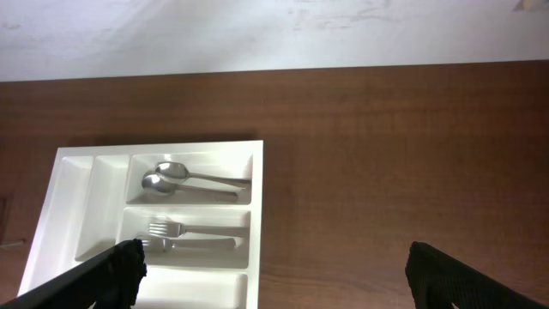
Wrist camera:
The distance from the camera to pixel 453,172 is 19 in.
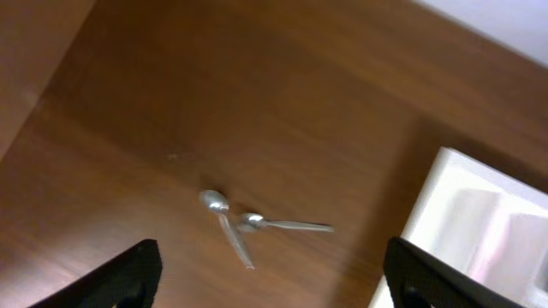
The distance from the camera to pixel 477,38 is 17 in.
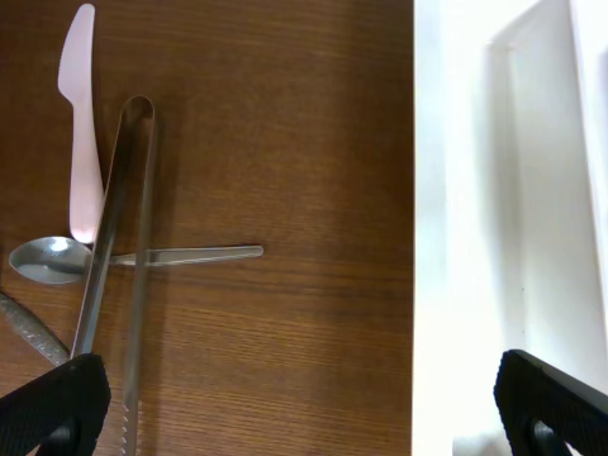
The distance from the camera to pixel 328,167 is 10 in.
